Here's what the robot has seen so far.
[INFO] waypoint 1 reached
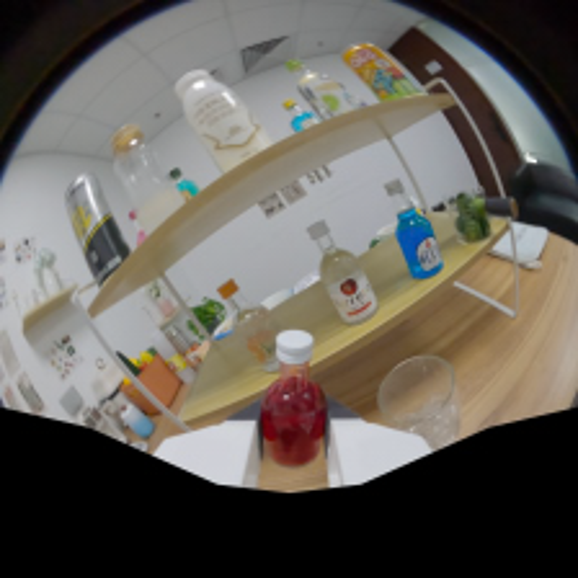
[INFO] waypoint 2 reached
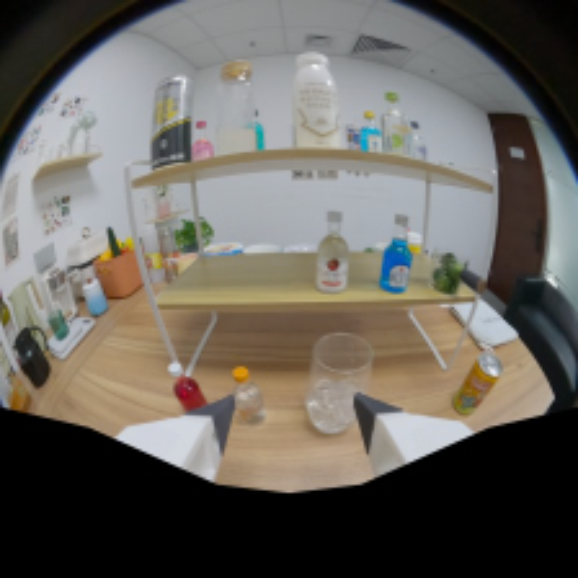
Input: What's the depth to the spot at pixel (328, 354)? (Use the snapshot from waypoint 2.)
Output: About 252 millimetres.
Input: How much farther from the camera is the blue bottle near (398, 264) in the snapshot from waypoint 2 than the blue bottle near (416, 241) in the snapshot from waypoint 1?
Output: 72 millimetres.
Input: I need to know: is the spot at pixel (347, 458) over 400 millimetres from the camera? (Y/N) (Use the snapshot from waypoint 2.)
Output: N.
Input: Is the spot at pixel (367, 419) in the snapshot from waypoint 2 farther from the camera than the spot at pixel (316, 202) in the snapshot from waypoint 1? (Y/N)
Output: N.
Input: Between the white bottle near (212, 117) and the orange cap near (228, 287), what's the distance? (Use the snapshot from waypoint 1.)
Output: About 154 millimetres.
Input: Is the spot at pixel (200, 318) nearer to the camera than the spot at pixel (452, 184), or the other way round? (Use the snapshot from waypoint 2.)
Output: The spot at pixel (452, 184).
